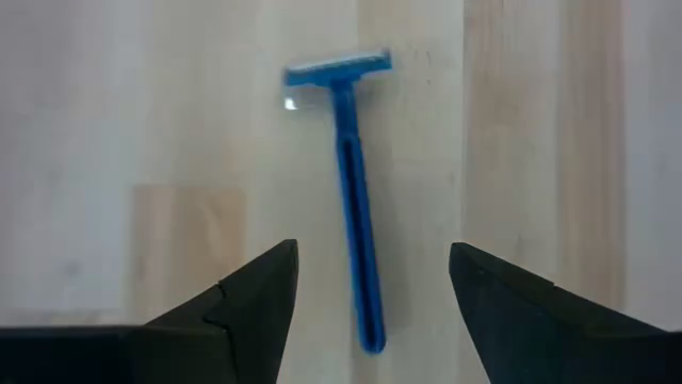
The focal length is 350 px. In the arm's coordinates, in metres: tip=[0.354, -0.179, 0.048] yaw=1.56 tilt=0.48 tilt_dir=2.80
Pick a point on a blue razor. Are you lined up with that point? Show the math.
Blue razor: at (352, 192)
Spot straight below the gripper: (357, 250)
Offset right in the image ≈ -0.002 m
Offset up in the image ≈ 0.023 m
Image right, in the arm's axes = (cos(yaw), sin(yaw)) = (cos(1.56), sin(1.56)) = (0.011, 1.000)
Image up, in the arm's axes = (-sin(yaw), cos(yaw)) = (-1.000, 0.011)
Move = offset right × image right + offset up × image up = -0.002 × (0.011, 1.000) + 0.023 × (-1.000, 0.011) = (-0.023, -0.002) m
New position = tip + move = (0.354, -0.179) + (-0.023, -0.002) = (0.331, -0.181) m
Length of the move = √((-0.023)² + (-0.002)²) = 0.023 m
Lined up (within 0.02 m)? 0.023 ≥ 0.02, so no
